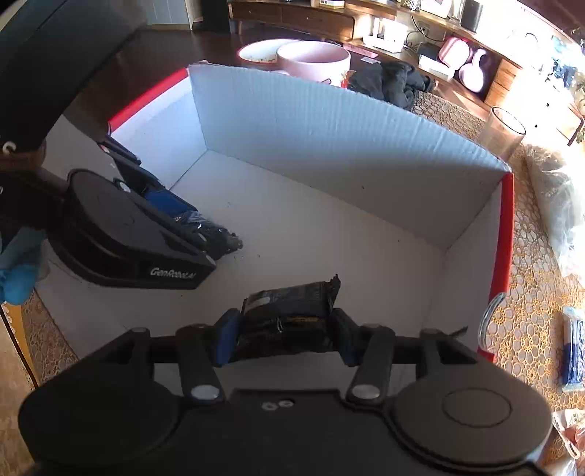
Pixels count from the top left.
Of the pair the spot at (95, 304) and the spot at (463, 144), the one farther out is the spot at (95, 304).
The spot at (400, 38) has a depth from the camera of 1.186 m.
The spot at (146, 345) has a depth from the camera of 0.075 m.
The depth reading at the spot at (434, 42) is 1.104 m.
